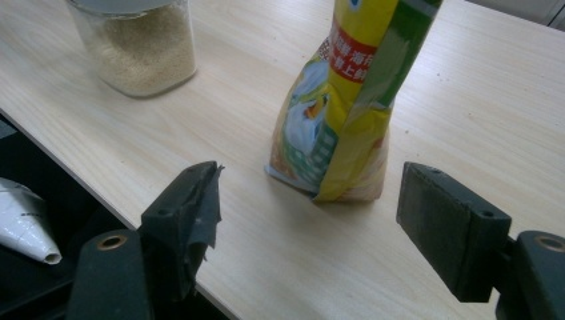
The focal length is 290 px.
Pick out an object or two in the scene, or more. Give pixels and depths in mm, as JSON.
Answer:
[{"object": "yellow pouch", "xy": [347, 106], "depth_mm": 96}]

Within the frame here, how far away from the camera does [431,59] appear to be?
0.32 m

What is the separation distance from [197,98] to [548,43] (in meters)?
0.44

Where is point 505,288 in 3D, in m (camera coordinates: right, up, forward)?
(0.053, -0.030, 0.068)

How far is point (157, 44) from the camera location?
0.703 feet

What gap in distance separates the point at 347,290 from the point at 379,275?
0.79 inches

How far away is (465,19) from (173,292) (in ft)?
1.62

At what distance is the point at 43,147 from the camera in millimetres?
195

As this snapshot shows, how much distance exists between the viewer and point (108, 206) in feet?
0.57

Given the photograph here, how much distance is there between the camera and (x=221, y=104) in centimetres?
23.8

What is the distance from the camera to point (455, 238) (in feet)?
0.25

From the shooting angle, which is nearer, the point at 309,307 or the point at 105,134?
the point at 309,307

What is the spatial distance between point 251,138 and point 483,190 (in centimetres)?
17.4

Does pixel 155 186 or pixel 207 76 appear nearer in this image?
pixel 155 186

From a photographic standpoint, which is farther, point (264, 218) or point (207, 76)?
point (207, 76)

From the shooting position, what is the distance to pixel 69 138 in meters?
0.20

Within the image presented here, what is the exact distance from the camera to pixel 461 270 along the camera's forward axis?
0.07m

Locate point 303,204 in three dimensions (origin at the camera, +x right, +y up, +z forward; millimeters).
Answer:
(14, -27, 179)
